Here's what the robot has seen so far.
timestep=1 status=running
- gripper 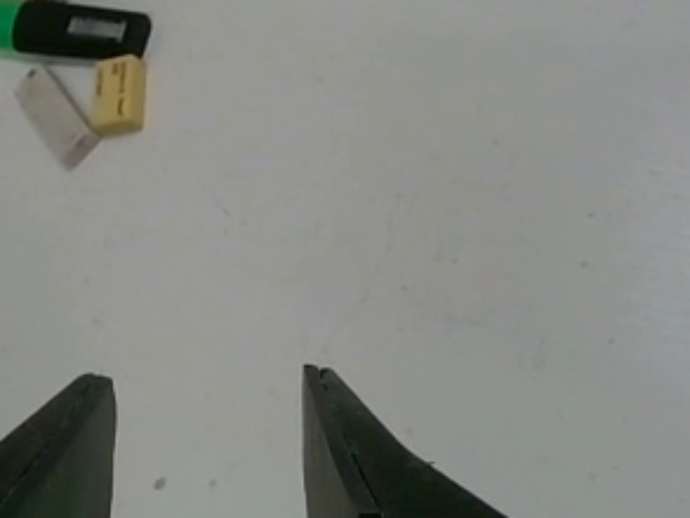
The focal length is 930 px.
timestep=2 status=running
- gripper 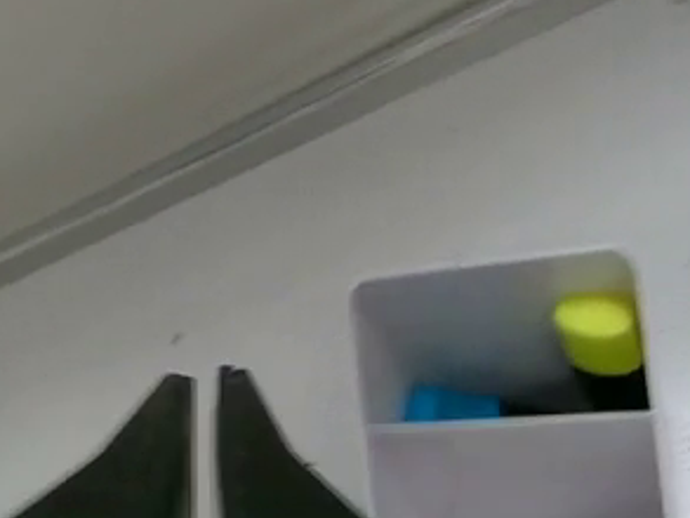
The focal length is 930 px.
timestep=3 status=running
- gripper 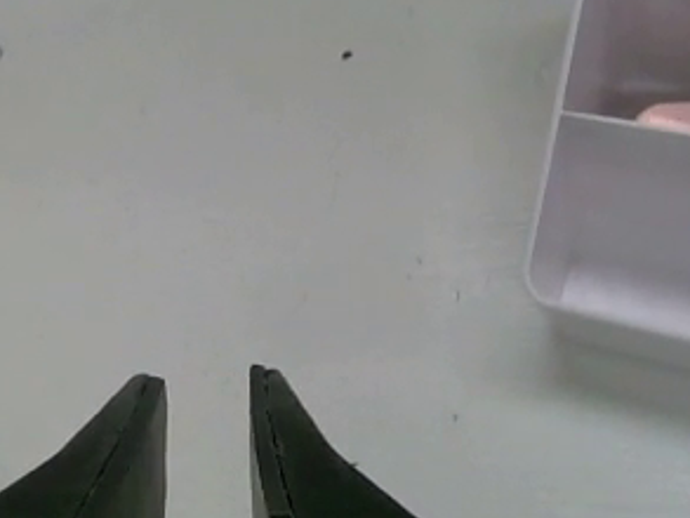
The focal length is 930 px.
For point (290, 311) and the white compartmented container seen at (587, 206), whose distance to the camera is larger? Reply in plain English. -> Point (290, 311), by depth.
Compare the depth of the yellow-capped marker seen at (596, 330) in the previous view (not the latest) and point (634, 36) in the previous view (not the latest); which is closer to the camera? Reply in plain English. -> The yellow-capped marker seen at (596, 330) in the previous view (not the latest) is in front.
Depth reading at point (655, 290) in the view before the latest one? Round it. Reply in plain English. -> Roughly 43 cm from the viewpoint.
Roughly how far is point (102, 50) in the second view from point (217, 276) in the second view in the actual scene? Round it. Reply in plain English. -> Best guess: 14 cm.
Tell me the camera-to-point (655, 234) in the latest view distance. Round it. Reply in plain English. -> 32 cm.
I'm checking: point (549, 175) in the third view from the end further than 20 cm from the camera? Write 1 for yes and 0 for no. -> 1
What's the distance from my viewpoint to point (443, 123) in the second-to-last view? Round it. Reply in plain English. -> Approximately 51 cm.
